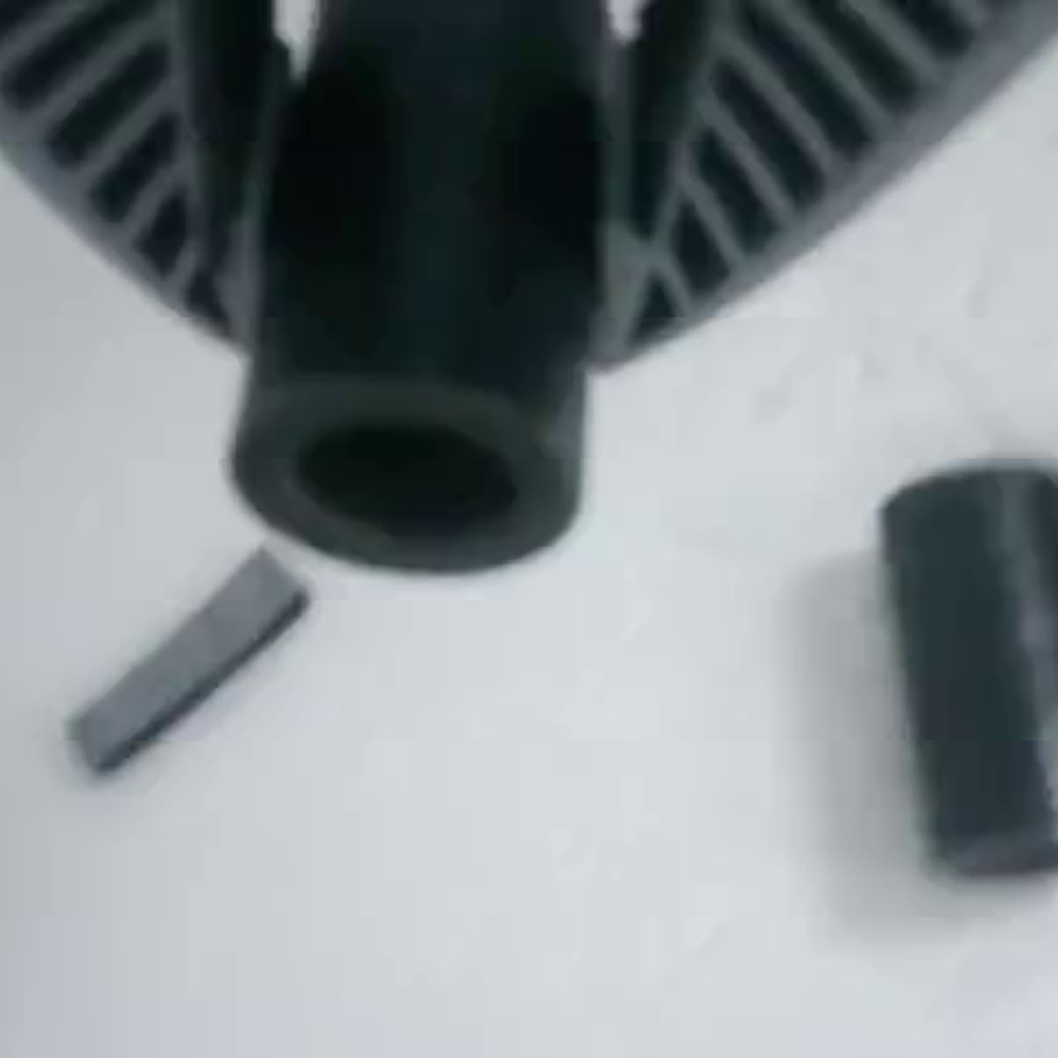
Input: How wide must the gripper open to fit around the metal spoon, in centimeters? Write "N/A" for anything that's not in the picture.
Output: N/A
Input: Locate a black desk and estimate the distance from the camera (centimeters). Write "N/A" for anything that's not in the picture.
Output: N/A
Input: Give a pixel on the grey strip, and its distance along the optical axis in centimeters. Write "N/A" for anything that's not in the picture.
Output: (186,664), 20.3 centimetres
Input: At which pixel can you see the held sleeve, and how far away, in centimeters? Write "N/A" for anything that's not in the picture.
Output: (428,333), 10.4 centimetres
